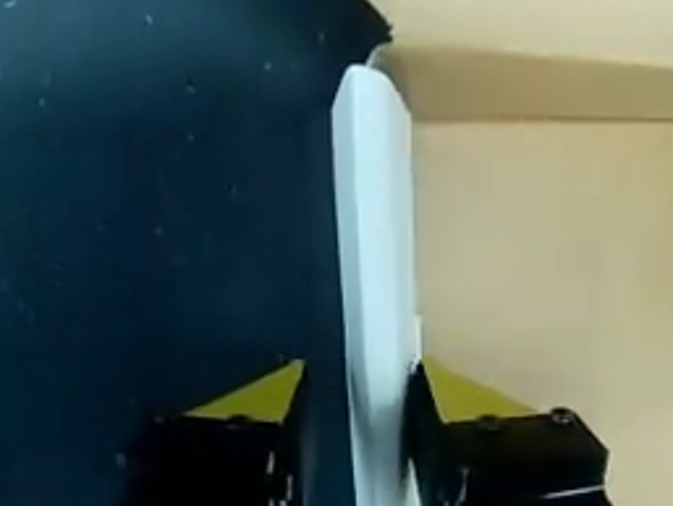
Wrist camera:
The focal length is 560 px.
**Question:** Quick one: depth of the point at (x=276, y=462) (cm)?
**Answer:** about 8.1 cm

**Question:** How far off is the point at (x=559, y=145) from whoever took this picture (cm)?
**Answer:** about 12.7 cm

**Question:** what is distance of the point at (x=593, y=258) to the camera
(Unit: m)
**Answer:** about 0.130 m

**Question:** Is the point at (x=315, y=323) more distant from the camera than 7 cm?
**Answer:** yes

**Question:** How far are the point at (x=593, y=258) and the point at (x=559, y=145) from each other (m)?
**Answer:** about 0.030 m

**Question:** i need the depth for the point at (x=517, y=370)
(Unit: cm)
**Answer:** about 12.9 cm

